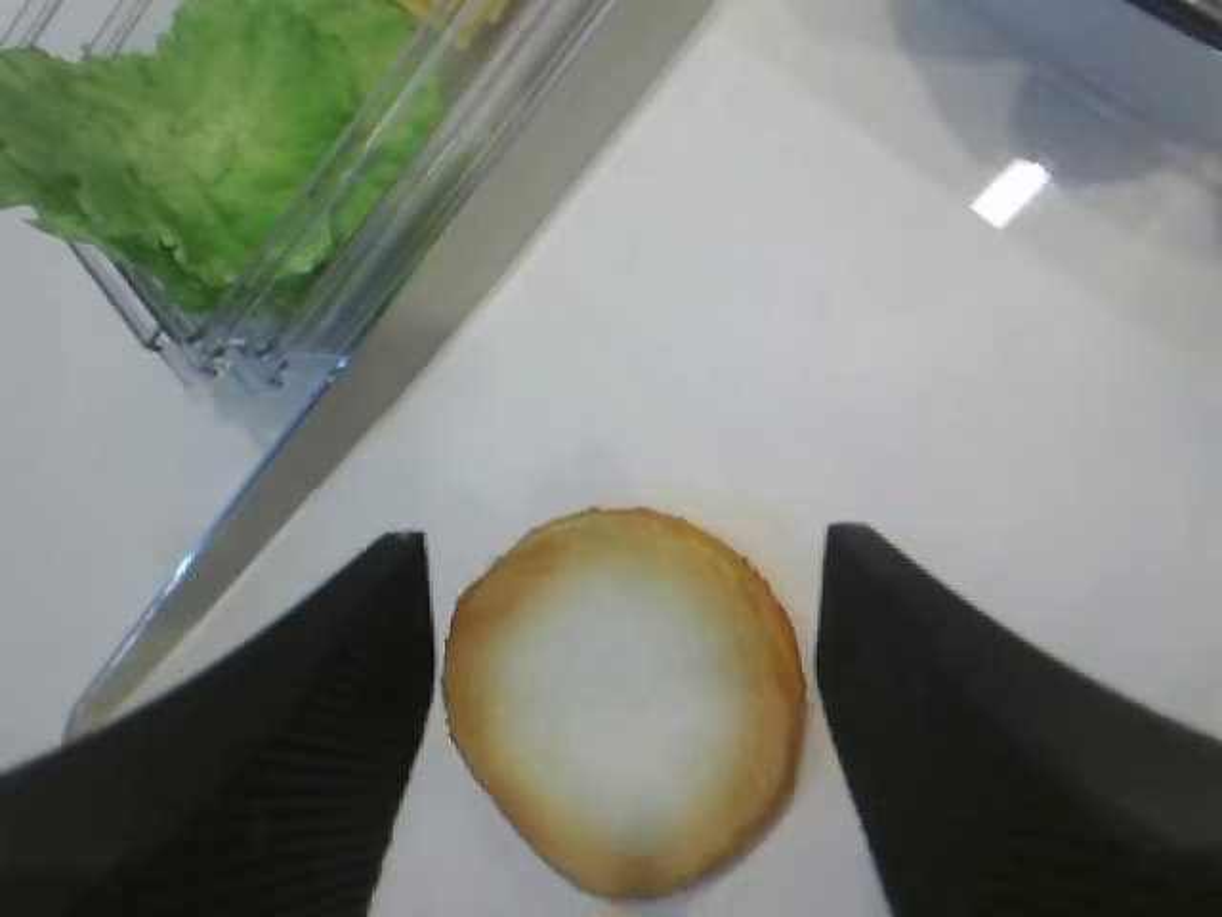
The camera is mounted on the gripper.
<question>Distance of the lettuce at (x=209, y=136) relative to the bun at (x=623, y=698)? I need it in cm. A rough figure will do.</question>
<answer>Roughly 19 cm</answer>
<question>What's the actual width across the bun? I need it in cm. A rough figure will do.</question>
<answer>Roughly 9 cm</answer>
